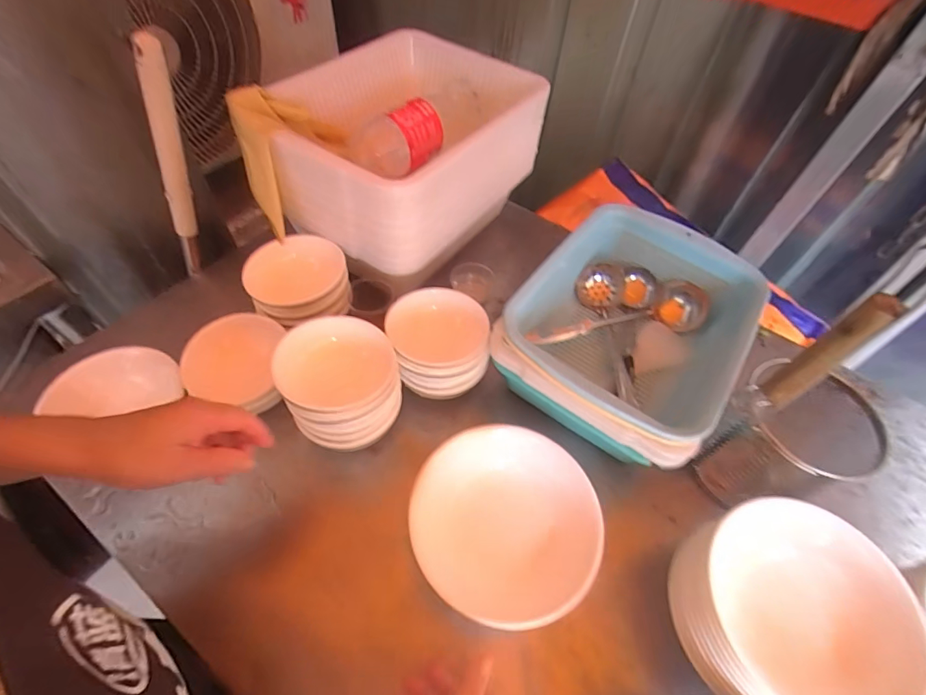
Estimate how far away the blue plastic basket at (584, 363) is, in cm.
58.1
